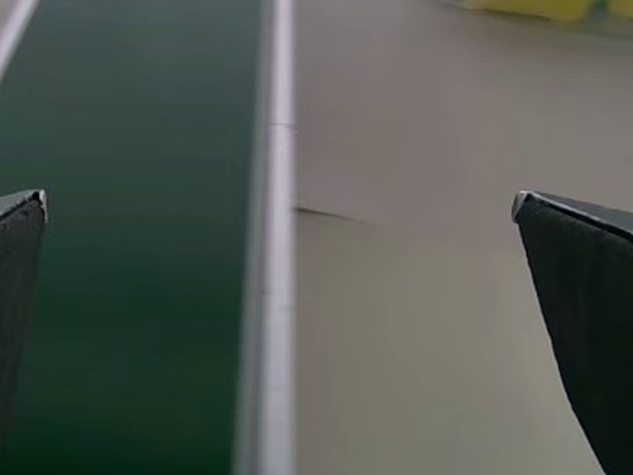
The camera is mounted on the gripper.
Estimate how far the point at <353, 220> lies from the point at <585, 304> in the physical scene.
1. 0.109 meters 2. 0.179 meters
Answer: 2
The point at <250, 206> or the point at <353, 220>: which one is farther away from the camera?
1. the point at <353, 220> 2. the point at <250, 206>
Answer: 1
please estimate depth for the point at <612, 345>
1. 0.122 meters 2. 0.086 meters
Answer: 2
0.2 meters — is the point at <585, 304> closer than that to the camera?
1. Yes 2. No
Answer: 1
